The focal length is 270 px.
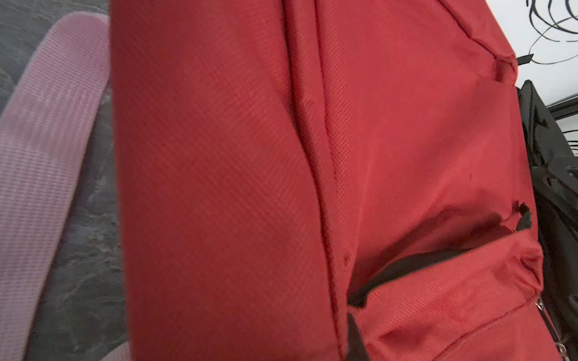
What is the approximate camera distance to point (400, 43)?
14.3cm

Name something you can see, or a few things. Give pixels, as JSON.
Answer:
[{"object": "red fabric", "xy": [231, 177]}]

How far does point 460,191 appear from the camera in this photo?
16.5 centimetres

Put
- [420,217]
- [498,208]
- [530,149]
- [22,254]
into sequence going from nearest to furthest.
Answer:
[22,254] → [420,217] → [498,208] → [530,149]

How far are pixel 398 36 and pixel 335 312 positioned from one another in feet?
0.45

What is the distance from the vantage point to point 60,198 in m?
0.12

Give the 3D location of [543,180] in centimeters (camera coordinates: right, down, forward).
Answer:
(28.1, 0.1, 26.6)

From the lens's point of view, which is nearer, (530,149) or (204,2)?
(204,2)

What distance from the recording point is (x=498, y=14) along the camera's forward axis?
45.6cm

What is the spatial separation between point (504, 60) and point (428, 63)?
0.13 m

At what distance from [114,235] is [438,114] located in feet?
0.61

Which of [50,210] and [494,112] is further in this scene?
[494,112]

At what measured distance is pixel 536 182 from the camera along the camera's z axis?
0.896ft

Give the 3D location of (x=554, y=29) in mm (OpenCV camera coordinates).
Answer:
(522, -279, 464)

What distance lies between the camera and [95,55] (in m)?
0.14

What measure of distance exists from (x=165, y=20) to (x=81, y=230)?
10.3 cm

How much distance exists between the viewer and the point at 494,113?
0.685 ft

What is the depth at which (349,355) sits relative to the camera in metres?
0.07
